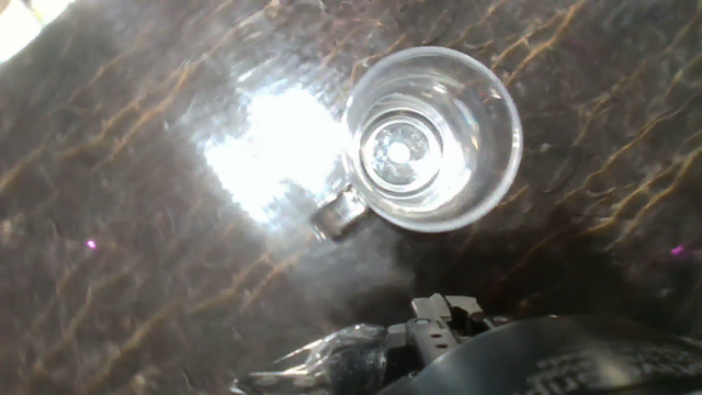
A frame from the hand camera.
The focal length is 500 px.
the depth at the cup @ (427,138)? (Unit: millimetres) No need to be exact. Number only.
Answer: 348
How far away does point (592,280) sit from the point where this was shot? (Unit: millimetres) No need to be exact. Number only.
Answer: 359
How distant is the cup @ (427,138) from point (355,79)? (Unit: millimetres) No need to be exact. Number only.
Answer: 67
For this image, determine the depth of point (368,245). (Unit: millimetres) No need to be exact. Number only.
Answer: 359
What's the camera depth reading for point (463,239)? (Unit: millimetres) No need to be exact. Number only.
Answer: 359
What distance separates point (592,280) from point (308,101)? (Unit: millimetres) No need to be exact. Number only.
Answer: 242
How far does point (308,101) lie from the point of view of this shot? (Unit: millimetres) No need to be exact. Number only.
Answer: 357
